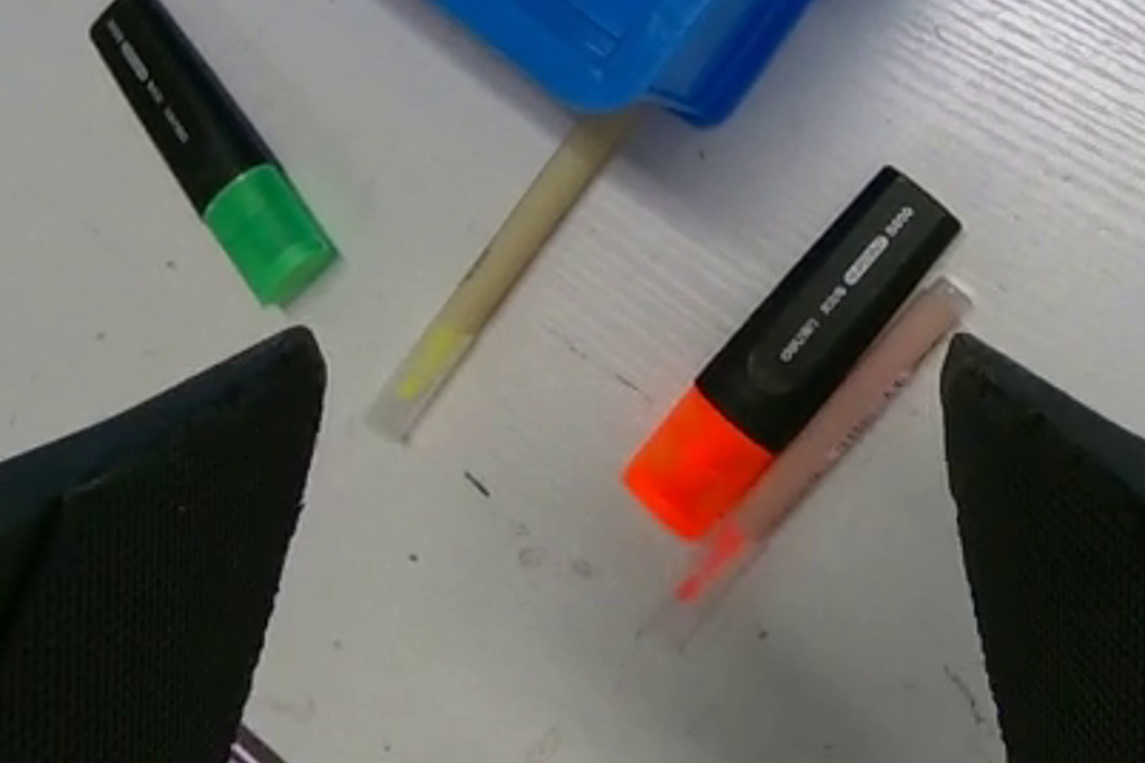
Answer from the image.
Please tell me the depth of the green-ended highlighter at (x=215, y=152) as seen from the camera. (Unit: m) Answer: About 0.318m
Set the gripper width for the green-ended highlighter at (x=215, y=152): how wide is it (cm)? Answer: About 2.7cm
